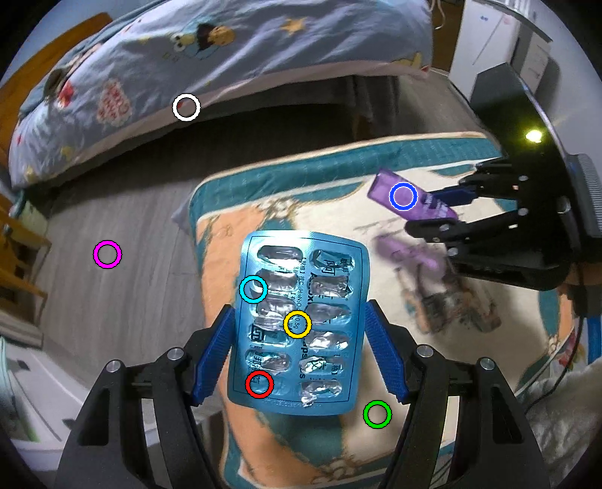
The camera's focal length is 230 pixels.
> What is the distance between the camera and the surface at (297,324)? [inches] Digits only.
4.2
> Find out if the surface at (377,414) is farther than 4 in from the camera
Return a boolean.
true
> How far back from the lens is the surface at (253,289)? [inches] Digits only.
4.4
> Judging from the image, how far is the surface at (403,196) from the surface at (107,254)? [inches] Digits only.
31.5
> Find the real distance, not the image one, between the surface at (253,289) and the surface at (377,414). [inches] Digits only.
6.9
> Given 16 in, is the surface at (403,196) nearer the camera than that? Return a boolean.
true
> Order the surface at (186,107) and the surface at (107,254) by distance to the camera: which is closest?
surface at (186,107)
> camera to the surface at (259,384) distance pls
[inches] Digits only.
4.0
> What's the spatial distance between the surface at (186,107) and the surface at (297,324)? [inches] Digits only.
22.3
